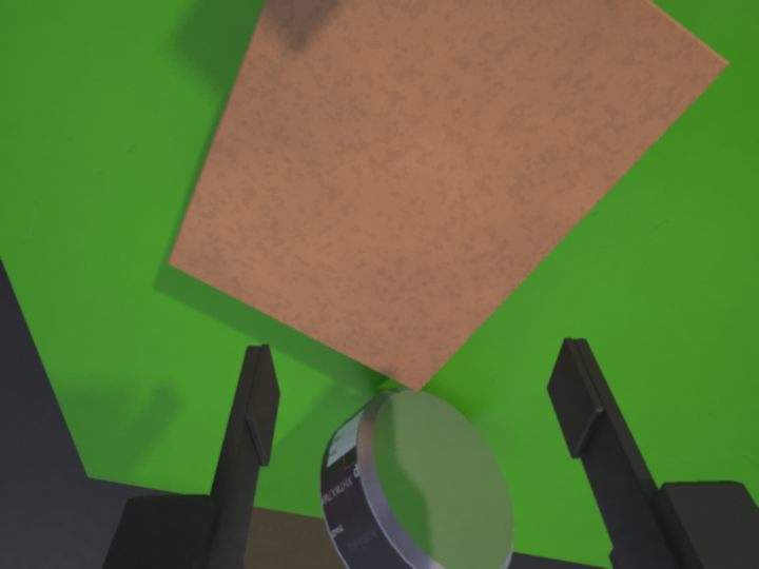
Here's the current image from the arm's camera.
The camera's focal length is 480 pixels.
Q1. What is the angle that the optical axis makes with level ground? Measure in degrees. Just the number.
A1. 56

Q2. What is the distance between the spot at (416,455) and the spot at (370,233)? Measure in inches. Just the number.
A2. 4

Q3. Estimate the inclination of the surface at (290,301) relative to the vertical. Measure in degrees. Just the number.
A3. 90

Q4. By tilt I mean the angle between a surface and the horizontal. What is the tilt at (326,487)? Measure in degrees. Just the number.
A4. 69

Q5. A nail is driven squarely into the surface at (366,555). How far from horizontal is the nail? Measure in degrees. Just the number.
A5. 58

